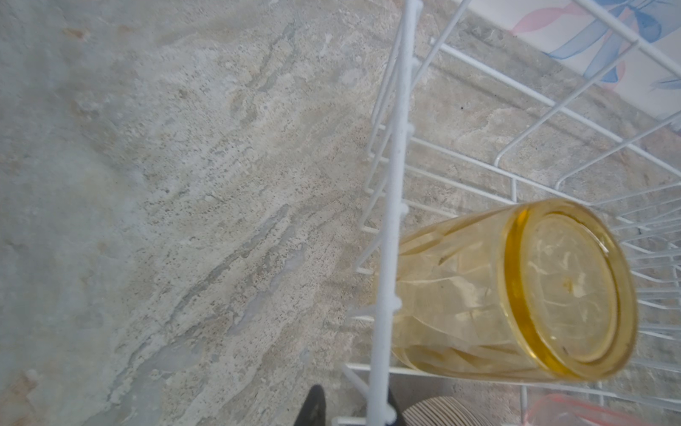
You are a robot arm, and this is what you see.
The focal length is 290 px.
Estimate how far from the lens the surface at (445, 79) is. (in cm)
approximately 28.4 cm
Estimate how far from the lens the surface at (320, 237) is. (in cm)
approximately 19.5 cm
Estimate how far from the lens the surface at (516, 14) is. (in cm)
approximately 35.9 cm
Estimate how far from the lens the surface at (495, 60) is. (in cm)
approximately 32.1 cm
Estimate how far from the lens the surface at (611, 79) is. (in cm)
approximately 41.4 cm
